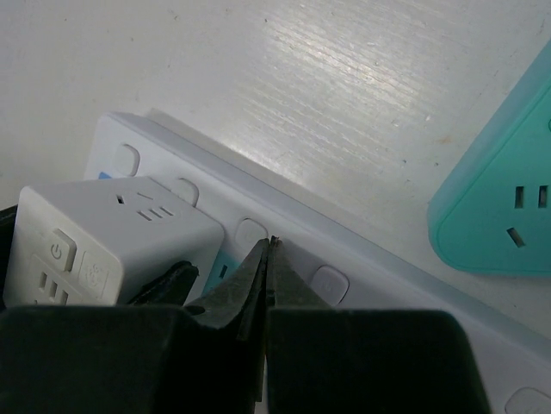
- In the left-right direction, how far is the teal triangular socket block from the fingers?
- Right by 8 cm
